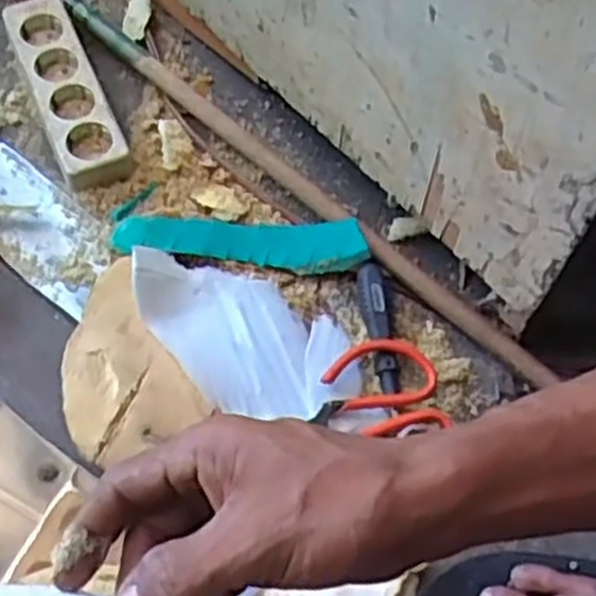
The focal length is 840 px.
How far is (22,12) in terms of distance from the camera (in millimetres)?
712

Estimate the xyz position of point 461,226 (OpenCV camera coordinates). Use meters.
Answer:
(0.115, -0.051, 0.598)

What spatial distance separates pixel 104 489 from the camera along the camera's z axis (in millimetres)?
340

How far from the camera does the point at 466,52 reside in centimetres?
48.4

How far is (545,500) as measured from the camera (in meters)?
0.343

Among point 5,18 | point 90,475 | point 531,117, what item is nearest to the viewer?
point 531,117

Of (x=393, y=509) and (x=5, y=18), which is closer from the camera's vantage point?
(x=393, y=509)

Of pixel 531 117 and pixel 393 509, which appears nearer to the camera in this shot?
pixel 393 509

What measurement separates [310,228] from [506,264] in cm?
15.5

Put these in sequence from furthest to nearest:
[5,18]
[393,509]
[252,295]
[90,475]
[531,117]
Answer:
1. [5,18]
2. [252,295]
3. [90,475]
4. [531,117]
5. [393,509]

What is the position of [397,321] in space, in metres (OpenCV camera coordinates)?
(0.078, 0.018, 0.668)

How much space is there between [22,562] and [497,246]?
1.227 feet

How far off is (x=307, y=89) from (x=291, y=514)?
1.382ft

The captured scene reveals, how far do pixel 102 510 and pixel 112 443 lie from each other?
0.233m

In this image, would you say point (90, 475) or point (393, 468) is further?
point (90, 475)

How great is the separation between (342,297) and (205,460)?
0.345 meters

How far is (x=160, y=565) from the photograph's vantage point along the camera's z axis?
31.3 cm

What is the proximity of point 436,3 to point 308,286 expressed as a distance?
9.95 inches

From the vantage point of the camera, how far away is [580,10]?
1.323ft

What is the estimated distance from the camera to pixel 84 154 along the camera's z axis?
2.240ft

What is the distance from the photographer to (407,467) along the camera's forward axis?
32.2cm

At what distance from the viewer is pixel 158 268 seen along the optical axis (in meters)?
0.622

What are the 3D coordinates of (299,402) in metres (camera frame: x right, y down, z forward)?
(0.001, 0.074, 0.605)
